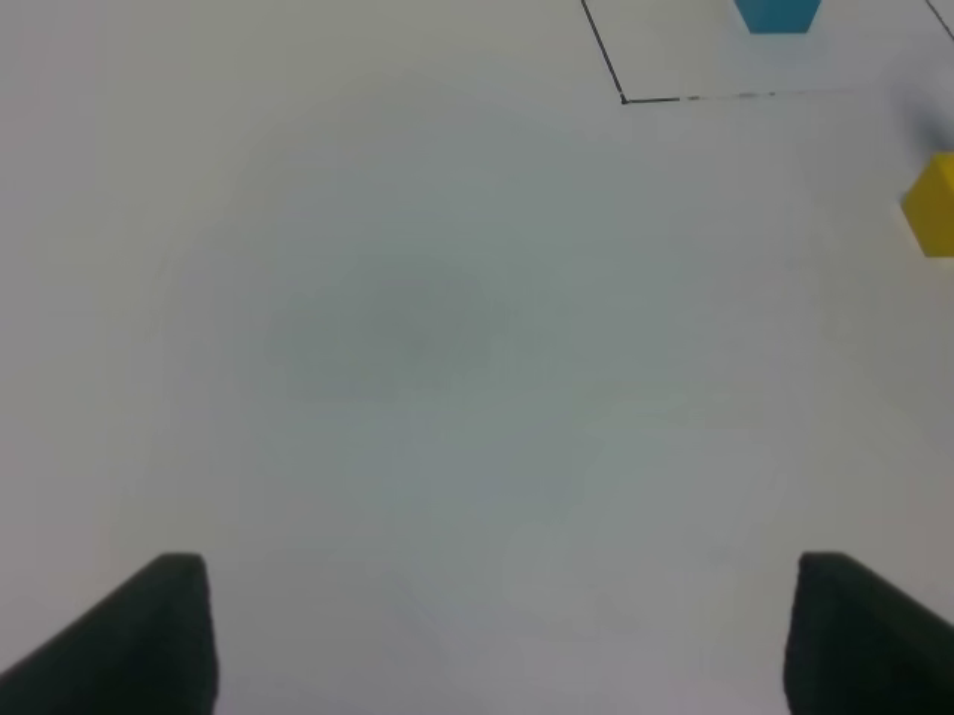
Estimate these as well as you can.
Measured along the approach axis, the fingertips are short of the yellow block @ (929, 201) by 14 inches.
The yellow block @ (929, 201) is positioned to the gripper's right.
